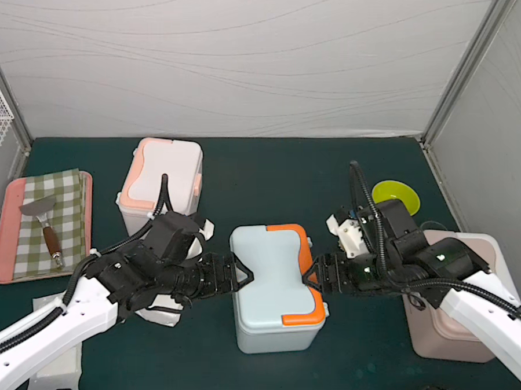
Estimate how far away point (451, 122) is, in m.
1.19
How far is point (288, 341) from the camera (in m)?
0.82
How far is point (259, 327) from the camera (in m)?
0.75
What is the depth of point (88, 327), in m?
0.51
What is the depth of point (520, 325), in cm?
46.8
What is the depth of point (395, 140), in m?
1.27
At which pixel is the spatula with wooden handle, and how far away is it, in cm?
(46, 205), 108.1 cm
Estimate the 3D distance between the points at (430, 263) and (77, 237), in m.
0.77
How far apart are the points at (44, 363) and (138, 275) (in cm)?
14.9
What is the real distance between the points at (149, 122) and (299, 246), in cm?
61.6
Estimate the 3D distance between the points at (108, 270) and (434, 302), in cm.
42.2
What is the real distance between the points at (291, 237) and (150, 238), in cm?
35.5
